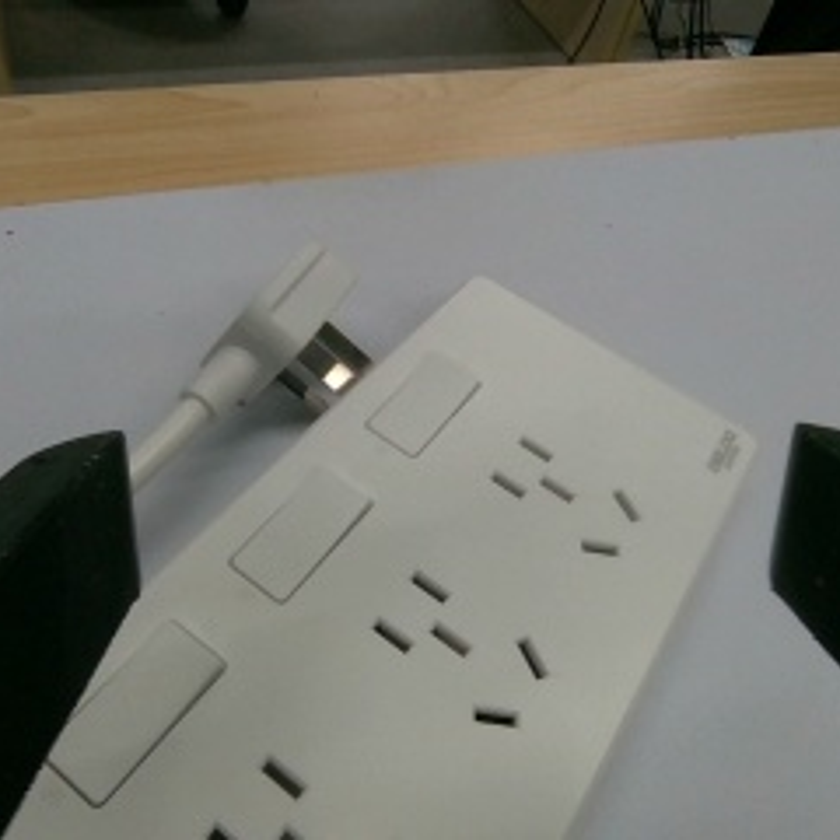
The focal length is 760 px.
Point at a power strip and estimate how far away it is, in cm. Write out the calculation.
Pixel: (376, 663)
Opposite edges: (204, 532), (604, 755)
Span in pixels = √((604 − 204)² + (755 − 532)²) = 458 px
Real span ≈ 8.5 cm
Depth = focal length × real span ÷ span in pixels = 760 × 8.5 ÷ 458 = 14.1 cm
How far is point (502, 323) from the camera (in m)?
0.20
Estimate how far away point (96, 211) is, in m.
0.24
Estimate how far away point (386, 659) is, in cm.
13.9
